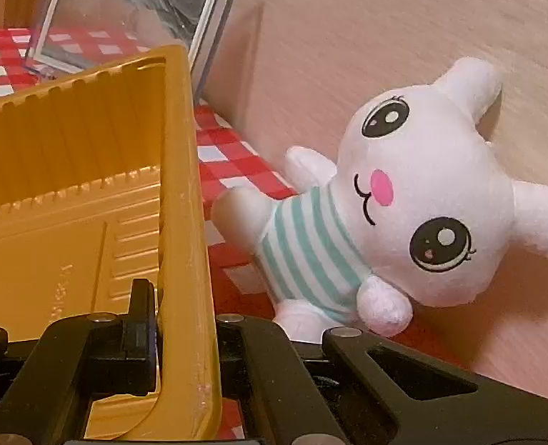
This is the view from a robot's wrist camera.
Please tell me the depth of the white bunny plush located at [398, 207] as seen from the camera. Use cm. Depth: 25.5 cm.
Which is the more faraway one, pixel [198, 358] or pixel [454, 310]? Pixel [454, 310] is further away.
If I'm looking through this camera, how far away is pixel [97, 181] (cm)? Its depth is about 29.5 cm.
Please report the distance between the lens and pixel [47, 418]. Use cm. The camera is 6.1 cm from pixel [47, 418].
